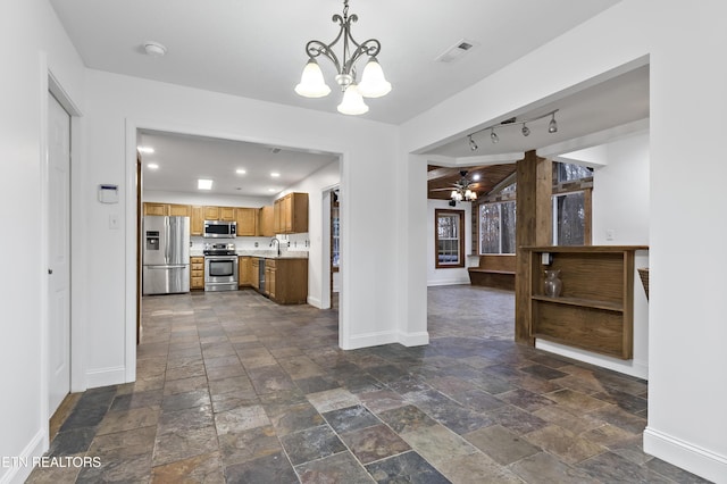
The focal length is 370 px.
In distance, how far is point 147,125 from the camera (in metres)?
3.12

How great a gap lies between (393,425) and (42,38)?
2966mm

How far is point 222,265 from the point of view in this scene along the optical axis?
9031 mm

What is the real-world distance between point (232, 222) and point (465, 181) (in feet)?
19.2

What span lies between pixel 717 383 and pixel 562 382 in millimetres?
1413

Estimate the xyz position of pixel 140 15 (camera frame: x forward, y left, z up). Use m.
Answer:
(2.25, 1.35, 1.37)

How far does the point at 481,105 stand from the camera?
3129mm

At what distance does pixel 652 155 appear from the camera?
2.01 metres

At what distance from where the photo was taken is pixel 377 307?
4.21 metres

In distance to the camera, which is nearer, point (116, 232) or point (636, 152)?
point (116, 232)

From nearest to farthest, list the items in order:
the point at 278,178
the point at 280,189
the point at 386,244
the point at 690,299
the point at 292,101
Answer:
the point at 690,299, the point at 292,101, the point at 386,244, the point at 278,178, the point at 280,189

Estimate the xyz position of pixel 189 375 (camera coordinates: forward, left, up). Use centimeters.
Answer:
(322, 150, -115)

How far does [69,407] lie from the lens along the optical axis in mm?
2559

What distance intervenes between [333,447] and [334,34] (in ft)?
8.28

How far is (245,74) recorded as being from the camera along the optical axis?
3018 millimetres

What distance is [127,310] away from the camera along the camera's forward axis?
3029mm

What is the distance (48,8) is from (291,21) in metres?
1.34

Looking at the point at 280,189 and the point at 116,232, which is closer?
the point at 116,232

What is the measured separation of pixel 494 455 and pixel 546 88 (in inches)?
91.6

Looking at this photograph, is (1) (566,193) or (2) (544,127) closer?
(2) (544,127)

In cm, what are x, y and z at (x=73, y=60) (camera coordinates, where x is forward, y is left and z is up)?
(260, 202, 126)

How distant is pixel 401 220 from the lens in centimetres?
425

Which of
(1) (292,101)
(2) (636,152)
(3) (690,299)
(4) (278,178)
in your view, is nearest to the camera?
(3) (690,299)
